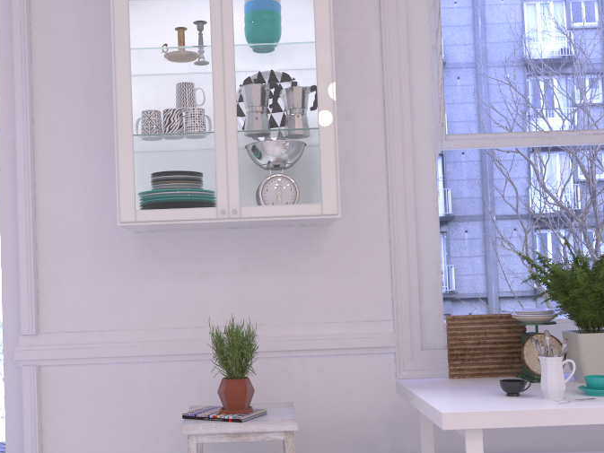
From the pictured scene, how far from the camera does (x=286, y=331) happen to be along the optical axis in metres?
3.28

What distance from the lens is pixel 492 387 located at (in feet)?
9.08

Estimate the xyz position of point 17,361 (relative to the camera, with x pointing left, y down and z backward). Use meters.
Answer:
(1.17, 0.56, -3.20)

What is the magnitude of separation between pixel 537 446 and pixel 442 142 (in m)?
1.34

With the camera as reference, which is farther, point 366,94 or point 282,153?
point 366,94

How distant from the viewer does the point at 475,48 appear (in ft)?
11.7

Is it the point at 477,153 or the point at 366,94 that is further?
the point at 477,153

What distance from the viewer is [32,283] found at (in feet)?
10.5

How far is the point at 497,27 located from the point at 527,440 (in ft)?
5.84

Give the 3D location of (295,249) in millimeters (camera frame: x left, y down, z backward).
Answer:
(27, 97, -3314)

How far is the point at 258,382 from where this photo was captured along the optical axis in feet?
10.7

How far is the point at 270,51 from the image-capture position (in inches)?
116

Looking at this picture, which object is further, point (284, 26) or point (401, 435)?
point (401, 435)

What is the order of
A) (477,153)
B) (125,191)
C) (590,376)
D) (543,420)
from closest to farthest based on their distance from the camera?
(543,420)
(590,376)
(125,191)
(477,153)

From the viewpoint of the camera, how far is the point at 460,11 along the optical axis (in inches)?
141

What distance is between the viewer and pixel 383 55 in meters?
3.37

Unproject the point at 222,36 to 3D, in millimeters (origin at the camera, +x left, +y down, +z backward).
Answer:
(296, -703, -2952)

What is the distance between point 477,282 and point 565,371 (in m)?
3.43

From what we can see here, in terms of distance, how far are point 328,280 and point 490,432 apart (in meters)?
0.92

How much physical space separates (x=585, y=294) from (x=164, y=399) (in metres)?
1.67

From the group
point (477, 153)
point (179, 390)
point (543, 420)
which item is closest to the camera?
point (543, 420)

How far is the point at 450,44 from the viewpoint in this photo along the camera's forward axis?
3.56m

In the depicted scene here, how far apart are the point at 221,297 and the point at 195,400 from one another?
0.44 metres
